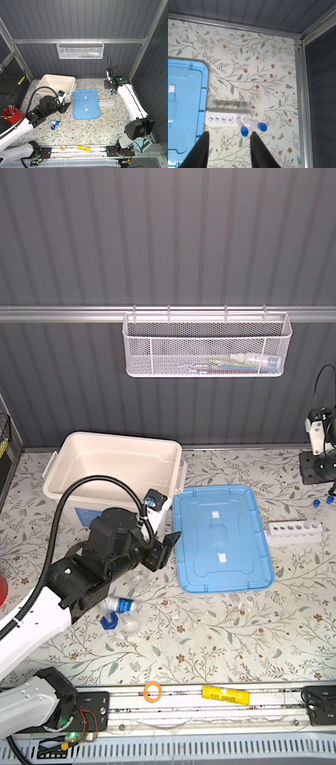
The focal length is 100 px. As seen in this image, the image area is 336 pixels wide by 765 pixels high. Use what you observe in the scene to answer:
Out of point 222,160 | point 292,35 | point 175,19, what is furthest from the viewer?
point 292,35

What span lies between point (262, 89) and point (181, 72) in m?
0.309

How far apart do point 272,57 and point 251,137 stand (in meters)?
0.388

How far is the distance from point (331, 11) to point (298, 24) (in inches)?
3.93

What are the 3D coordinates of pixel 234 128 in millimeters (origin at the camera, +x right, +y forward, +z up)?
(-63, 350, -144)

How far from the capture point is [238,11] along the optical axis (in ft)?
1.293

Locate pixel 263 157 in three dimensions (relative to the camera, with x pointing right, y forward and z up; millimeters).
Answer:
(6, 68, -44)

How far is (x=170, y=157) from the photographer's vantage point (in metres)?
0.269

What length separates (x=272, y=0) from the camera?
36.5 cm

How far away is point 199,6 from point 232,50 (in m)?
0.212

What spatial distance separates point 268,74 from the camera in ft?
1.396

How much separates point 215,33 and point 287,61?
32.2 cm

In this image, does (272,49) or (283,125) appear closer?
(283,125)

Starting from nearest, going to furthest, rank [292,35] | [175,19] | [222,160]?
[222,160], [175,19], [292,35]

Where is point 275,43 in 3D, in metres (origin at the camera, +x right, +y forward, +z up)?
(0.097, 0.462, 0.167)

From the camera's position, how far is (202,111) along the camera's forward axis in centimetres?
32.1

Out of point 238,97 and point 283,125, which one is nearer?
point 238,97

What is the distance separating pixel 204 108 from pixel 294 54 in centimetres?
42.6

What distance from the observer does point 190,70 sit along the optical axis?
32.7 cm

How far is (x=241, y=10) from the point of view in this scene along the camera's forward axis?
38.8 centimetres

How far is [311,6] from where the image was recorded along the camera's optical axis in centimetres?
40.1

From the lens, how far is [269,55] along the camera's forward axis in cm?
44.1
